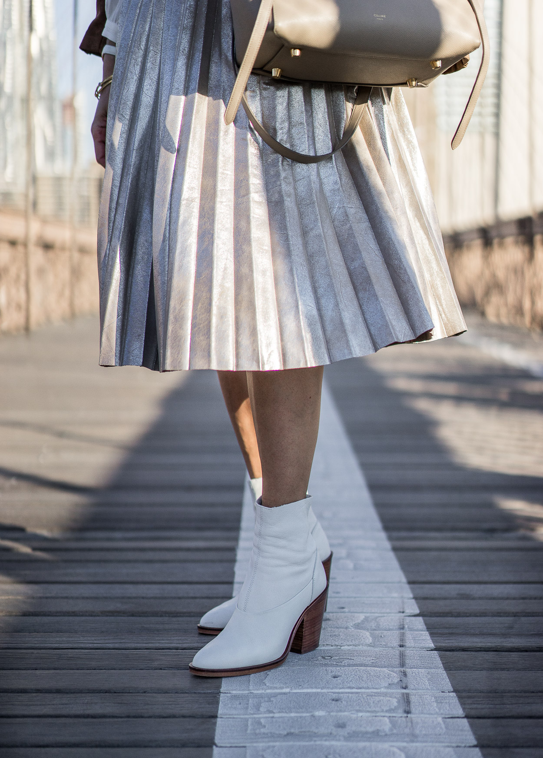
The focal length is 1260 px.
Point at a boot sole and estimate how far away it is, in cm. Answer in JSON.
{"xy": [295, 643], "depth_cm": 170.4}
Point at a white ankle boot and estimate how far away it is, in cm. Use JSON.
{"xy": [273, 599], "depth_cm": 166.2}
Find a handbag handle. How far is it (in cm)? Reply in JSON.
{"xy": [302, 156], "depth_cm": 158.4}
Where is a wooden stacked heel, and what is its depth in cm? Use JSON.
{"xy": [310, 626], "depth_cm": 169.8}
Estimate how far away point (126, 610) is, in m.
1.865
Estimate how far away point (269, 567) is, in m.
1.666
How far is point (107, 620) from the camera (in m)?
1.827
